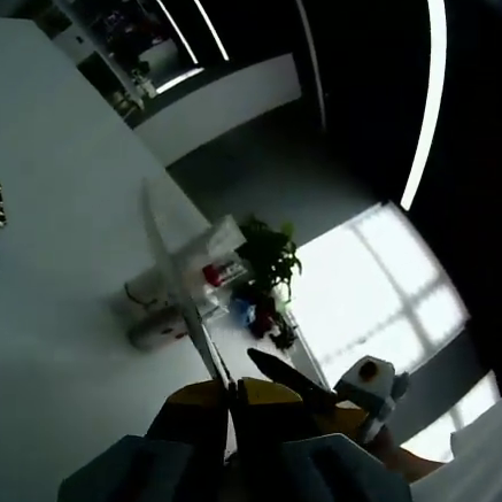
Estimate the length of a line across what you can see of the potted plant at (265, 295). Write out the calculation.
Real size: about 48.2 cm
Opposite edges: (262, 336), (271, 229)
Apparent size = sqrt((271 - 262)^2 + (336 - 229)^2) = 107 px
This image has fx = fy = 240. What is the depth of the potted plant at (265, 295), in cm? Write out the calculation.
Depth = focal length * real size / apparent size = 240 * 48.2 / 107 = 108.1 cm
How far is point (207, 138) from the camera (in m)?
2.650
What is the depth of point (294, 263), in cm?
107.7
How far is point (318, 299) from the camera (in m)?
2.336
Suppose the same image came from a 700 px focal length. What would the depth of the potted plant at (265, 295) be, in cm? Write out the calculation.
Depth = focal length * real size / apparent size = 700 * 48.2 / 107 = 315.3 cm
